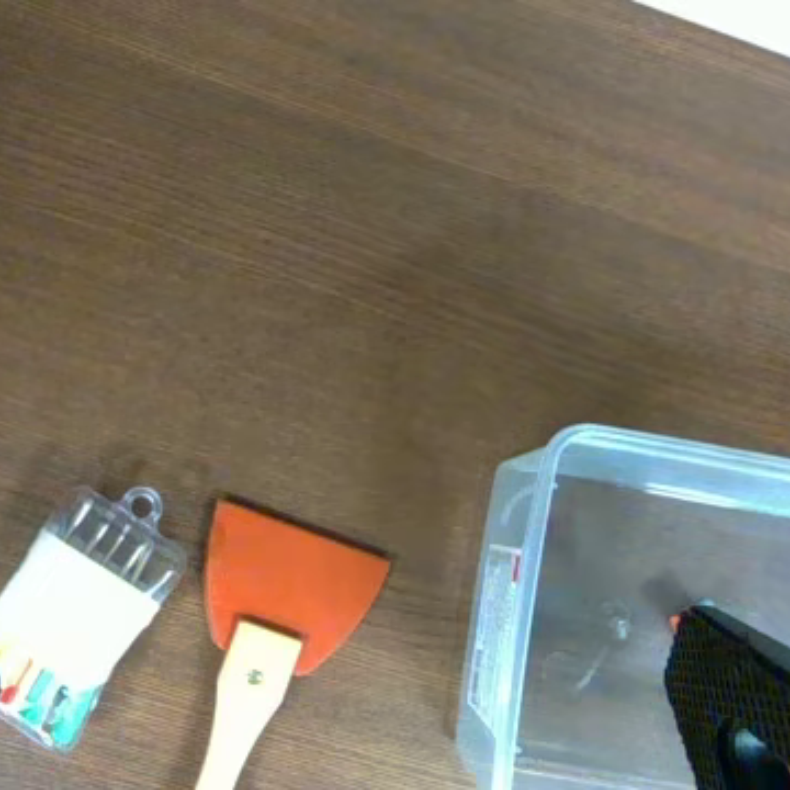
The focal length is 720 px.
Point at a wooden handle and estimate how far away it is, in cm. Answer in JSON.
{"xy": [260, 661], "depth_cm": 35.5}
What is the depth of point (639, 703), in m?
0.39
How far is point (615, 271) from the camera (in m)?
0.43
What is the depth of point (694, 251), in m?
0.44
